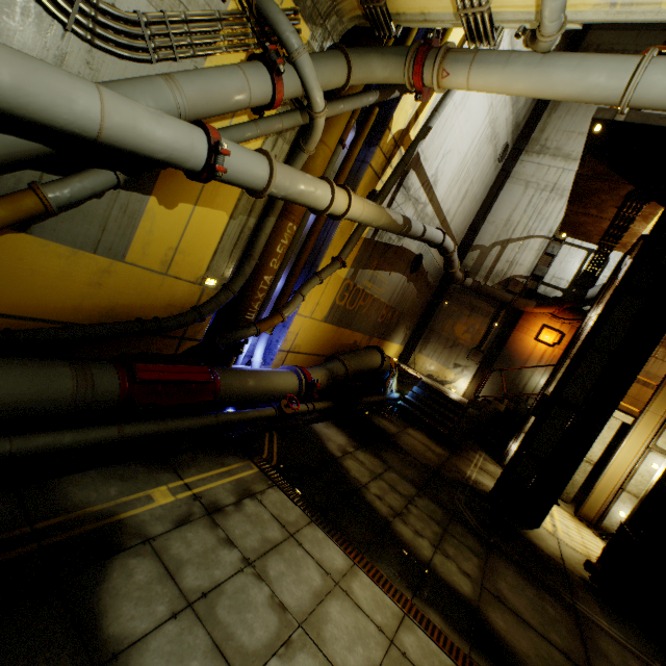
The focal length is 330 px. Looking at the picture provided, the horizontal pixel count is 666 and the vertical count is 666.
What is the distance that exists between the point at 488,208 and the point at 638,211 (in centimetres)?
783

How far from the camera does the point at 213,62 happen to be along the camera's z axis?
4.50 metres

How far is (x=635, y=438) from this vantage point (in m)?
10.3

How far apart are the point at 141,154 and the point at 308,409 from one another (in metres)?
5.72

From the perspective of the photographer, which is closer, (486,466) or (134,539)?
(134,539)

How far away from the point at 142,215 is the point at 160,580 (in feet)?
14.3

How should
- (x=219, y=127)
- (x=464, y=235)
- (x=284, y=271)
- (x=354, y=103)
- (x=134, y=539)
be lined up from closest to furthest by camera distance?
(x=134, y=539), (x=219, y=127), (x=354, y=103), (x=284, y=271), (x=464, y=235)

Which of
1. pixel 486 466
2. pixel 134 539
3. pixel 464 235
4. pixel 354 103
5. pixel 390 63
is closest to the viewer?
pixel 134 539

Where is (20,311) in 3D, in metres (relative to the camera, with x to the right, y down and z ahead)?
(-3.87, -0.26, 4.12)

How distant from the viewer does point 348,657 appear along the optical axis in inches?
123

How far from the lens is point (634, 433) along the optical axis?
1030cm

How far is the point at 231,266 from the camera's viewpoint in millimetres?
6266

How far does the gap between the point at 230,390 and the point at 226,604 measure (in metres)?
3.32

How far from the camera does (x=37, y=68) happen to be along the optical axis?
2561 mm

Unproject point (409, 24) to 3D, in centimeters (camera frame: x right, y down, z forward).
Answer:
(122, -493, 532)

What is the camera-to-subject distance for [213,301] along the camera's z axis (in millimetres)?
6027

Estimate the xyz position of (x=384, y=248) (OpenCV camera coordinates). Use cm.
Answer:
(162, -267, 1047)

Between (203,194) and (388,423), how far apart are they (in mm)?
8169

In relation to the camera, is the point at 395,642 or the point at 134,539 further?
the point at 395,642

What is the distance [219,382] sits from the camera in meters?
5.68

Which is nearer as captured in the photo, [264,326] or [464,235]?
[264,326]

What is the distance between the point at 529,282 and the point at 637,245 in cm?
393

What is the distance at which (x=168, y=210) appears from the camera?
4918mm
